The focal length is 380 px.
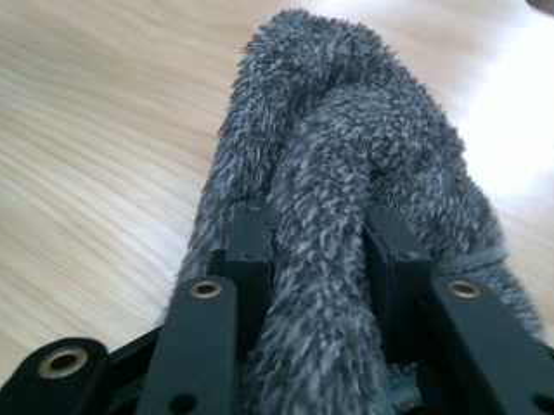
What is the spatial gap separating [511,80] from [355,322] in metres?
0.218

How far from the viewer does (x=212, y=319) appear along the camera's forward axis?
0.062 meters

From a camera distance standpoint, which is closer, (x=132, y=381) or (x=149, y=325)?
(x=132, y=381)

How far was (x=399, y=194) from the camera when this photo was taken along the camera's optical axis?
104 mm

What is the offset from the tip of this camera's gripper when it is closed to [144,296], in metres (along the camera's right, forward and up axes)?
(-0.058, 0.024, -0.026)

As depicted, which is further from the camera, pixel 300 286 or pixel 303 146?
pixel 303 146

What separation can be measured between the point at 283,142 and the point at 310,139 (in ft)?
0.043

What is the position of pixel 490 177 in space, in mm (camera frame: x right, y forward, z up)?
(100, 173, 14)

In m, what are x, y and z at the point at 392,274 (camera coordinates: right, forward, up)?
(0.022, 0.073, -0.013)

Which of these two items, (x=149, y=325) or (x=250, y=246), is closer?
(x=250, y=246)

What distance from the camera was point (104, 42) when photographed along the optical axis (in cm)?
24.0

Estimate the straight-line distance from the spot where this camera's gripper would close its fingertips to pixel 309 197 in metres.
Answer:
0.027

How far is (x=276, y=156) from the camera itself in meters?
0.106

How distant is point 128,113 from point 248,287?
0.158 m

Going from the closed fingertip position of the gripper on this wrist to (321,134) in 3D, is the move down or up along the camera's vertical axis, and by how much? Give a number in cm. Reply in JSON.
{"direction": "up", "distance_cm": 2.5}

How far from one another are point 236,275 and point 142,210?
0.100 m

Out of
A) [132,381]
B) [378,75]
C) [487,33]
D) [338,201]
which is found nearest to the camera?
[132,381]

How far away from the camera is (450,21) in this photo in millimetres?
262

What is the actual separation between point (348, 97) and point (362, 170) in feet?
0.111

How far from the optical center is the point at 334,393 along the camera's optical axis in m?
0.063

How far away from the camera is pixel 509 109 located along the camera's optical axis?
8.01 inches

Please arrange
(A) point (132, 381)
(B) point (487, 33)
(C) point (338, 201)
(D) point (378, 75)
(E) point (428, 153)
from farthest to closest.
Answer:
1. (B) point (487, 33)
2. (D) point (378, 75)
3. (E) point (428, 153)
4. (C) point (338, 201)
5. (A) point (132, 381)

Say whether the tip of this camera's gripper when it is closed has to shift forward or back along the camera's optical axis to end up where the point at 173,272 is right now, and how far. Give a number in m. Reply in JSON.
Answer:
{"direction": "forward", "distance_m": 0.030}

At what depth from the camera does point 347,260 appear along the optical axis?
3.13 inches

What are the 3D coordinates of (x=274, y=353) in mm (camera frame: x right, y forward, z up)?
(0, 69, -27)

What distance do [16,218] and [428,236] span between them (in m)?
0.160

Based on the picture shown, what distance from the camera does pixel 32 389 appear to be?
5.2cm
